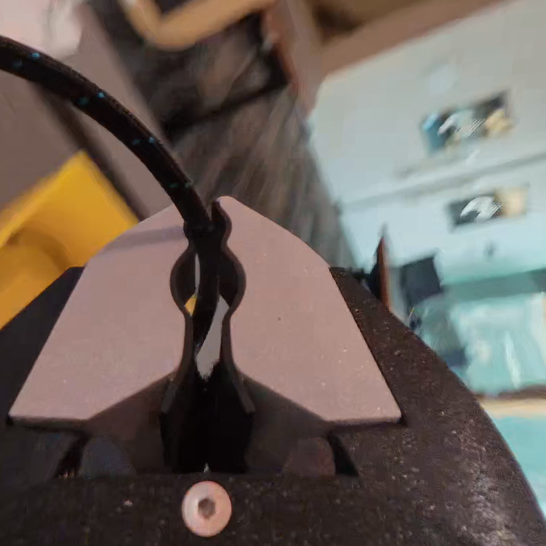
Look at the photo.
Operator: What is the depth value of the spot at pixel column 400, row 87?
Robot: 4.330 m
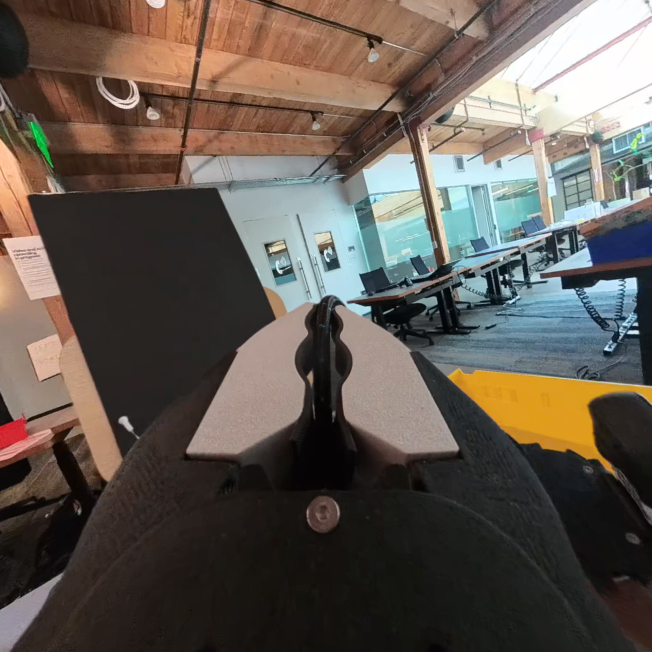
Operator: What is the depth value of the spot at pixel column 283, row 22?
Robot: 2.594 m
